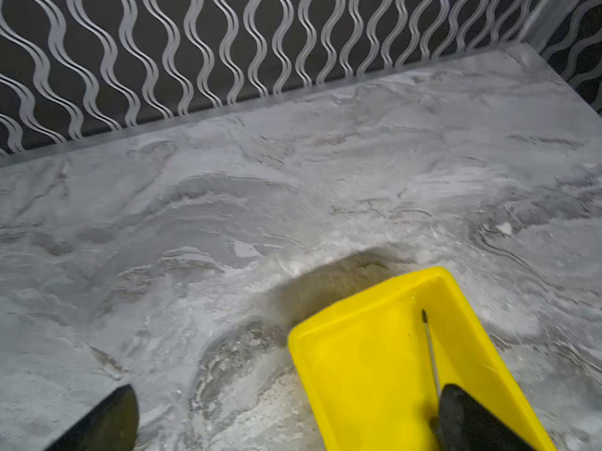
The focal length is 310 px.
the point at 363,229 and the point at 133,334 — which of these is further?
the point at 363,229

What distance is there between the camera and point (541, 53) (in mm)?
683

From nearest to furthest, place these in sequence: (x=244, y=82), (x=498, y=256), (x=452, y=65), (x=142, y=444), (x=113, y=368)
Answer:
(x=142, y=444)
(x=113, y=368)
(x=498, y=256)
(x=244, y=82)
(x=452, y=65)

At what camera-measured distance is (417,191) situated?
45.7 centimetres

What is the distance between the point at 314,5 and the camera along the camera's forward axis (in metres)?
0.463

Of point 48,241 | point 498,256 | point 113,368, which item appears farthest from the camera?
point 498,256

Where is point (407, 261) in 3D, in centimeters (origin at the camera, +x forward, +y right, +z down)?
(40.7, 13.7, 4.4)

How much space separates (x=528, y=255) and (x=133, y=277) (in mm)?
509

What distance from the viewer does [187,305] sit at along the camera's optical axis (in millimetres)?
360

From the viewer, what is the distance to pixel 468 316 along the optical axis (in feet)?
0.995

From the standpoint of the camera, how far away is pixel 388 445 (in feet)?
1.019

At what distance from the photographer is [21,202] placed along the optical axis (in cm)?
40.2

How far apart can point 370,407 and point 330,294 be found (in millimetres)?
119

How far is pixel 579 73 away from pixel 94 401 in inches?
36.58

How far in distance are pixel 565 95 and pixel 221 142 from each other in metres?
0.606

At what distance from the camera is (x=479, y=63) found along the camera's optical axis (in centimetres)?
59.8

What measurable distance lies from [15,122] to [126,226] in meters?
0.225

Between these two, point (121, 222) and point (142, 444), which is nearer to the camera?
point (142, 444)

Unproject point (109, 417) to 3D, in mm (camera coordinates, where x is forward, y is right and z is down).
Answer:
(79, -51, 47)

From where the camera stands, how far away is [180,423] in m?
0.306

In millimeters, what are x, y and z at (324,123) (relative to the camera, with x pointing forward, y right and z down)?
(504, 36, -152)

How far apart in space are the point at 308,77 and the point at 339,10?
105mm
